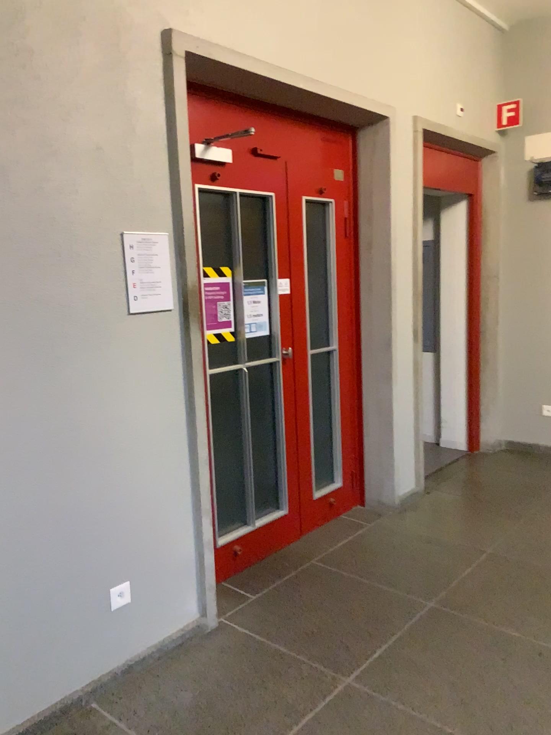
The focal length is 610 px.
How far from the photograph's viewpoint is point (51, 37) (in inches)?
77.8

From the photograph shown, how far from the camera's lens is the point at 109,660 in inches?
90.7

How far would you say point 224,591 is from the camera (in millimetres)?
2902

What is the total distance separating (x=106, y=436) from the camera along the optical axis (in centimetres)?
223

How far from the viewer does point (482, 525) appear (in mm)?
3594

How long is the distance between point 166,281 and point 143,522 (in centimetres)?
95

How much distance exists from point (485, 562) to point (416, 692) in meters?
1.11

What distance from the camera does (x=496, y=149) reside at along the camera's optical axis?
470 cm

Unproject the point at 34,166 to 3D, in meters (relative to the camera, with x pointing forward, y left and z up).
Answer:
(1.96, 0.77, 0.62)

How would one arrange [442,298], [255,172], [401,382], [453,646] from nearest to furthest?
[453,646], [255,172], [401,382], [442,298]

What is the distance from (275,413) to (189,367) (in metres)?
0.96

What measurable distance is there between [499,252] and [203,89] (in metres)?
3.00

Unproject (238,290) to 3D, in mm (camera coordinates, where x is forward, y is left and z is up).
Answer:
(3105, 185, 355)

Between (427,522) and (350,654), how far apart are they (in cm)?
139

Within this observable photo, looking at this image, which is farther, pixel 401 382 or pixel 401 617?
pixel 401 382

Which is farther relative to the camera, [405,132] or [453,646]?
[405,132]

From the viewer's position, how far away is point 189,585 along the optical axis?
2.58m

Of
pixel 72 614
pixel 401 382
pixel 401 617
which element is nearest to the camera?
pixel 72 614

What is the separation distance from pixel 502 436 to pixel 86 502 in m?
3.74

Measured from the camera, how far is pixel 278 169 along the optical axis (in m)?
3.18

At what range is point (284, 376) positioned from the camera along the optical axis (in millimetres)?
3314

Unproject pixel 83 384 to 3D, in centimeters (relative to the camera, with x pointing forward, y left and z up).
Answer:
(215, 68, -9)

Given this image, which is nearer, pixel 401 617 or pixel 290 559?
pixel 401 617
